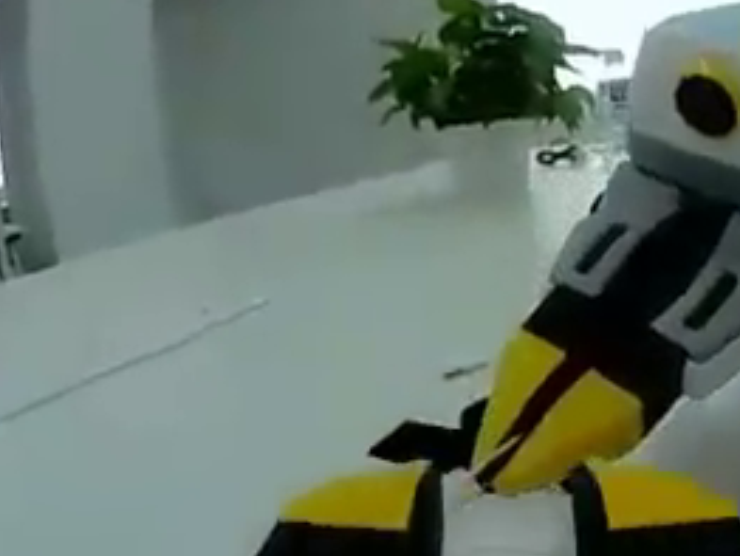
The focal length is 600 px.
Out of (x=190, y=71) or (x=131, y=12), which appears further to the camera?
(x=190, y=71)

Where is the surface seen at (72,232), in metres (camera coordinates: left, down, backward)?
(1.345, -0.151, -2.438)

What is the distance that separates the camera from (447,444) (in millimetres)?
266

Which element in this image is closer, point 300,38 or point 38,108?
point 38,108

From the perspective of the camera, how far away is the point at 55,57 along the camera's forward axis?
2286 mm

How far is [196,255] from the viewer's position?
0.837 m

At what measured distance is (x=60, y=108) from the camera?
2.341 meters

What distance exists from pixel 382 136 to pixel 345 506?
111.80 inches

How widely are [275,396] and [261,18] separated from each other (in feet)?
10.531

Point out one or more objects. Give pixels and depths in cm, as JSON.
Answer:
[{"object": "black Velcro strap", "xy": [413, 444], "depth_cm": 27.5}]

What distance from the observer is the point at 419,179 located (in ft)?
4.324

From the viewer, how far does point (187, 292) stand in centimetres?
62.6

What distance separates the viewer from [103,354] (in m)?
0.463

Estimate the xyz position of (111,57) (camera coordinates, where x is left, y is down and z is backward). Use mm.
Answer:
(1268, -967, -2509)

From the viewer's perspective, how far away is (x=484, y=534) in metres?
0.199

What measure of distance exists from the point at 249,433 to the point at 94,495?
9.3 centimetres

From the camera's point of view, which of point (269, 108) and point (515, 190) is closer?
point (515, 190)

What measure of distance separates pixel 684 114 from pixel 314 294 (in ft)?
1.365
